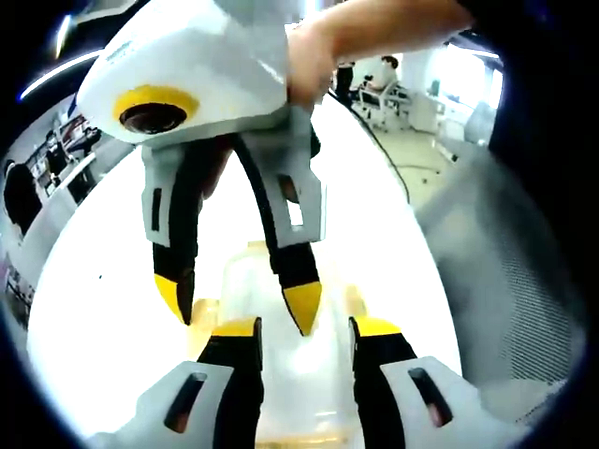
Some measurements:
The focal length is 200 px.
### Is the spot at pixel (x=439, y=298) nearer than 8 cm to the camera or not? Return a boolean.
False

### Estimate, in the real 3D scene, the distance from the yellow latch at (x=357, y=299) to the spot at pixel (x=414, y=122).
A string stretched from the yellow latch at (x=357, y=299) to the spot at pixel (x=414, y=122) would measure 382 cm.

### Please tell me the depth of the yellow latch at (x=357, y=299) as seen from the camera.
The yellow latch at (x=357, y=299) appears at a camera distance of 22 cm.

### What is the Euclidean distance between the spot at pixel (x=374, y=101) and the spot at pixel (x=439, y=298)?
The vector from the spot at pixel (x=374, y=101) to the spot at pixel (x=439, y=298) has a length of 287 cm.

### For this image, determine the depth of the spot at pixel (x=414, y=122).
Measured from the camera, the spot at pixel (x=414, y=122) is 288 cm away.

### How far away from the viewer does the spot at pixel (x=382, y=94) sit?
The estimated depth of the spot at pixel (x=382, y=94) from the camera is 215 cm.

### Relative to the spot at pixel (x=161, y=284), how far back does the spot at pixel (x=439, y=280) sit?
From the viewpoint, the spot at pixel (x=439, y=280) is farther than the spot at pixel (x=161, y=284) by approximately 12 cm.

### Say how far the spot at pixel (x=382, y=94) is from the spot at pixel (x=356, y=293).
A straight line from the spot at pixel (x=382, y=94) to the spot at pixel (x=356, y=293) would be 287 cm long.

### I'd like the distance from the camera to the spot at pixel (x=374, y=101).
In camera coordinates, the spot at pixel (x=374, y=101) has a depth of 227 cm.

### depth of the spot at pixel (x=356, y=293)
The distance between the lens and the spot at pixel (x=356, y=293) is 22 cm.

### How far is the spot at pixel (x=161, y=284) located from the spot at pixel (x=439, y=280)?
A straight line from the spot at pixel (x=161, y=284) to the spot at pixel (x=439, y=280) would be 31 cm long.

